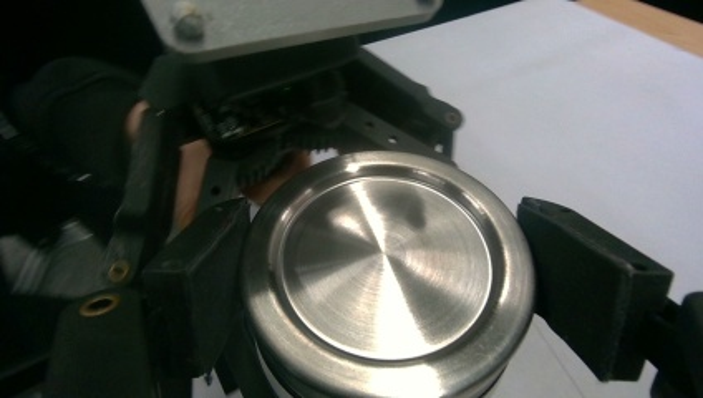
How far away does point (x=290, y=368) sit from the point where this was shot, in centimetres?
Estimated at 6.7 centimetres.
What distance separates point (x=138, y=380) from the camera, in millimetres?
Point (x=138, y=380) sits about 47 millimetres away.
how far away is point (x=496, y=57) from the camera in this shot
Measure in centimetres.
Maybe 40.5 centimetres.
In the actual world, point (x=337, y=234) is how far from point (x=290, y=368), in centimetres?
About 3.0 centimetres apart.
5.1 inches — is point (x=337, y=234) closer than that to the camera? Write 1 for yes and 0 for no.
1
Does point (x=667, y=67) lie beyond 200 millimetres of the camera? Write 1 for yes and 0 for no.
1
